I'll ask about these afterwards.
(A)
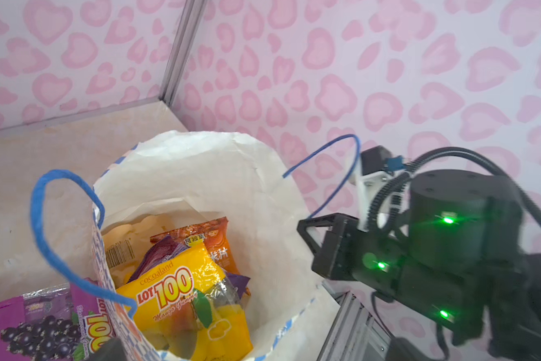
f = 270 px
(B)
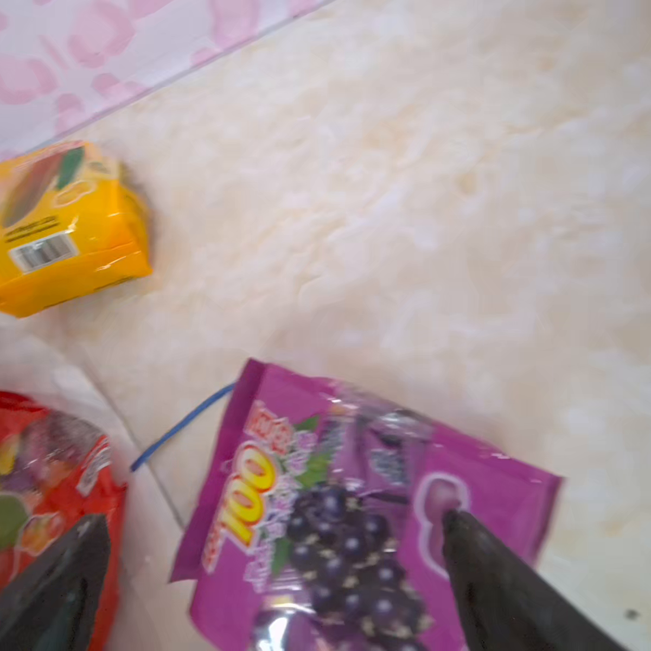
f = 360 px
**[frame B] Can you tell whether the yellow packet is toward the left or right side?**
left

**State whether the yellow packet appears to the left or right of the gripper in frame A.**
left

